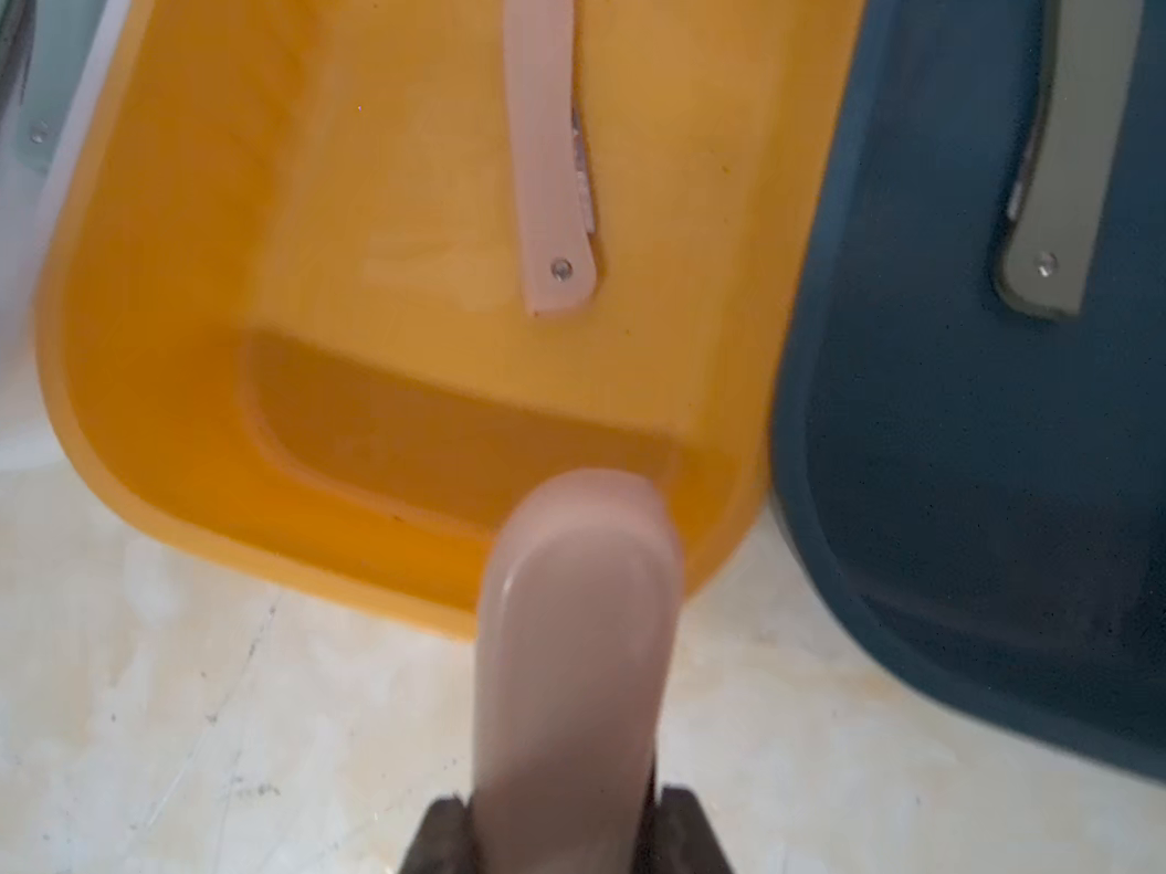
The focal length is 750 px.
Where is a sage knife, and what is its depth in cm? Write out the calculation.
Location: (1063, 137)
Endpoints: (1034, 121), (1118, 138)
Apparent size = √((1118 − 1034)² + (138 − 121)²) = 86 px
True size ≈ 2.3 cm
Depth = focal length × true size / apparent size = 750 × 2.3 / 86 = 20.1 cm
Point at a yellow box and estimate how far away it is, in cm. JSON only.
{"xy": [177, 262], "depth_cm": 19.9}
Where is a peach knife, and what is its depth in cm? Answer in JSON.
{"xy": [576, 652], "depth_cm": 8.8}
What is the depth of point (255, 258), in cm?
22.7
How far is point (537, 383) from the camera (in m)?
0.220
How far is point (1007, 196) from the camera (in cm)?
21.5
